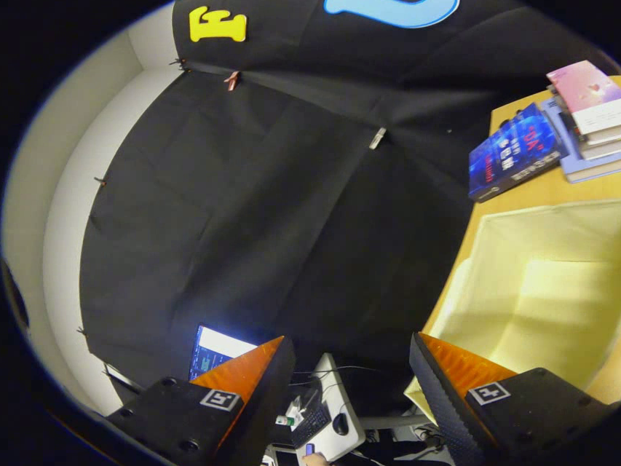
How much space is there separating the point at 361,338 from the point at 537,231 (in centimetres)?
90.5

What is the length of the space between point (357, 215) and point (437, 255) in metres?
0.39

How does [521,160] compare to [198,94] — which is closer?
[521,160]

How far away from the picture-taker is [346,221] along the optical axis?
0.91 meters

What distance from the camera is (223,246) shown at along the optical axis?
0.91 m

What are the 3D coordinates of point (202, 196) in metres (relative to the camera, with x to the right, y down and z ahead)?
(-0.469, -0.177, 0.941)

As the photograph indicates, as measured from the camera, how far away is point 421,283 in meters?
0.89

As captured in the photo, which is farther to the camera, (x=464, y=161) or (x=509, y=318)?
(x=464, y=161)

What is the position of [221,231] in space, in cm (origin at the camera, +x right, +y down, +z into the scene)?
(-35.7, -1.1, 91.1)

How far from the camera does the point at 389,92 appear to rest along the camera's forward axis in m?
0.76

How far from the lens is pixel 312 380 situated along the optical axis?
904 millimetres

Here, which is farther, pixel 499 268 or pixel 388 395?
pixel 388 395

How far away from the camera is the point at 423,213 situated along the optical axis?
0.90 m

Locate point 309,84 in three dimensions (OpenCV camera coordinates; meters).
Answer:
(-0.039, -0.767, 0.880)

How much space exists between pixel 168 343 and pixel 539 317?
128.8cm

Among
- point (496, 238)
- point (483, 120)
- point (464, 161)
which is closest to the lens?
point (496, 238)

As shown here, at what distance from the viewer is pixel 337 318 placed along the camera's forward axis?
0.91 m

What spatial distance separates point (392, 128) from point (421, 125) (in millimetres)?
127

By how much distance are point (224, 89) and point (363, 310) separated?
4.675 ft

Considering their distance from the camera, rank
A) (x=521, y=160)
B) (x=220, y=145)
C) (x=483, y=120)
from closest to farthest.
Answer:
(x=521, y=160) → (x=483, y=120) → (x=220, y=145)

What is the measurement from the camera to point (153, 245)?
3.022ft

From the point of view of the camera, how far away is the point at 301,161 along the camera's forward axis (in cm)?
93.5

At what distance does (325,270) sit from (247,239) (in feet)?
1.09
